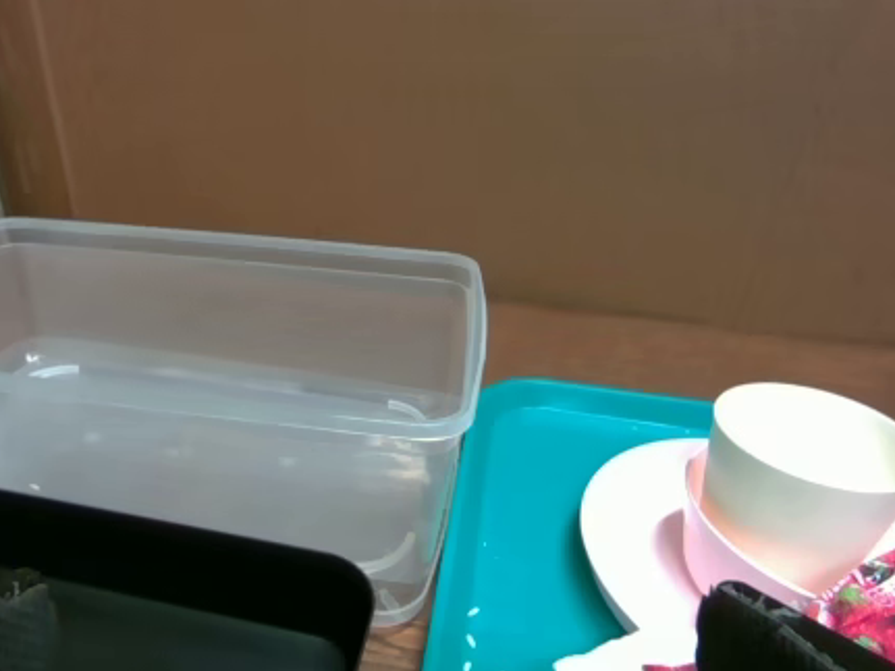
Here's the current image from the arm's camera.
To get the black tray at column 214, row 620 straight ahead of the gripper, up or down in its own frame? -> down
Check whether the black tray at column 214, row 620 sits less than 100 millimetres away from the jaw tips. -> no
